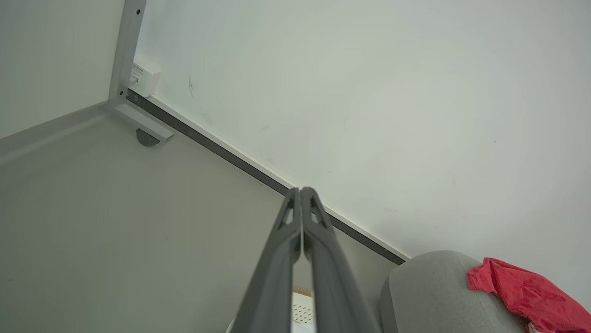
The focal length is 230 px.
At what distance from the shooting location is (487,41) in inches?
21.29

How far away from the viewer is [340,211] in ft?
2.95

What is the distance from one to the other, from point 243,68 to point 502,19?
2.216ft

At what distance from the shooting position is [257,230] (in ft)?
2.30

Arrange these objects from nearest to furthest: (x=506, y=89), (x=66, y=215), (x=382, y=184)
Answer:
1. (x=66, y=215)
2. (x=506, y=89)
3. (x=382, y=184)

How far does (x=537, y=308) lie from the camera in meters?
0.43

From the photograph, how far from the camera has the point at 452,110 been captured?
2.107 ft

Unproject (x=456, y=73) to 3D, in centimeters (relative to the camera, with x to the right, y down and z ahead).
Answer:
(42.9, -27.8, 59.0)

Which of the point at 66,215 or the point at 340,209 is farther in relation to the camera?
the point at 340,209

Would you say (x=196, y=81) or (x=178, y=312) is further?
(x=196, y=81)

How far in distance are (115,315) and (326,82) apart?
71.9cm

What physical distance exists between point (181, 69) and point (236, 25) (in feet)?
0.73

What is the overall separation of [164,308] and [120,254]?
145mm

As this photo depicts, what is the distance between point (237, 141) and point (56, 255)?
544 millimetres

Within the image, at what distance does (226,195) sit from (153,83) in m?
0.43

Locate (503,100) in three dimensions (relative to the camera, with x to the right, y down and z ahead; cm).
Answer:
(57.6, -21.4, 60.4)

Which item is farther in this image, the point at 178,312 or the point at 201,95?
the point at 201,95

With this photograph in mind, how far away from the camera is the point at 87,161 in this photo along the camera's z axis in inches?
21.36

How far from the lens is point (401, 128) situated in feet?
2.27

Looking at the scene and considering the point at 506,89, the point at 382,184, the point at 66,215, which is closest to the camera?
the point at 66,215

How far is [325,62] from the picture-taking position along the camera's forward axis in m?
0.62

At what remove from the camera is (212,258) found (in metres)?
0.56

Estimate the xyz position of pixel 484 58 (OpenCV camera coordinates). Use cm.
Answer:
(48.7, -30.6, 56.2)
